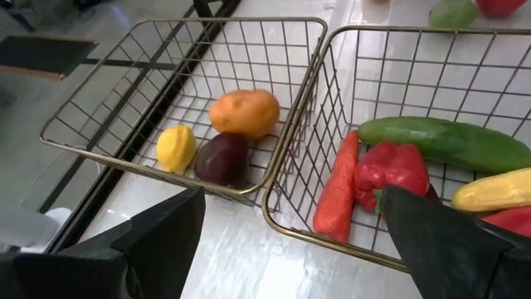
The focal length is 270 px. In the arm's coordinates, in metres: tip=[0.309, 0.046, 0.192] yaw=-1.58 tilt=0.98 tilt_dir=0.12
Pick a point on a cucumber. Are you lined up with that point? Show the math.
Cucumber: pixel (452, 143)
Going straight down, the gripper lands at: (318, 286)
Offset right in the image ≈ 0.154 m
Offset up in the image ≈ 0.121 m
Image right, in the arm's axes = (cos(yaw), sin(yaw)) = (cos(-1.58), sin(-1.58)) = (-0.009, -1.000)
Image up, in the arm's axes = (-sin(yaw), cos(yaw)) = (1.000, -0.009)
Move = offset right × image right + offset up × image up = 0.154 × (-0.009, -1.000) + 0.121 × (1.000, -0.009) = (0.120, -0.155) m
Goal = tip + move = (0.309, 0.046) + (0.120, -0.155) = (0.429, -0.109) m
Length of the move = √(0.120² + (-0.155)²) = 0.196 m
Lined up (within 0.02 m)? 0.196 ≥ 0.02, so no
